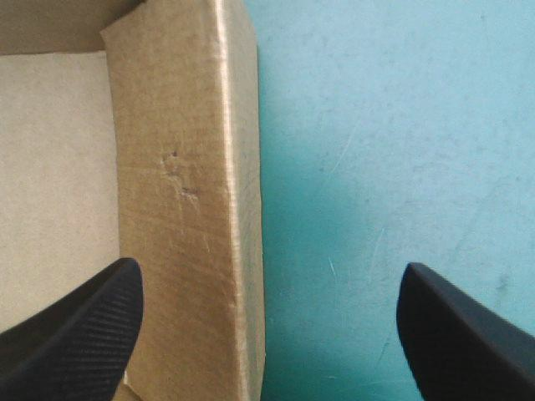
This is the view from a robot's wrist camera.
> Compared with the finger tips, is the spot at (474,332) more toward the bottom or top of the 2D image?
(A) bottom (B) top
A
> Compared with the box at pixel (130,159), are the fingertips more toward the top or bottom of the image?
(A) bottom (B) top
A
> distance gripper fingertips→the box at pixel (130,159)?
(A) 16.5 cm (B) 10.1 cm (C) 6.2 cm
B
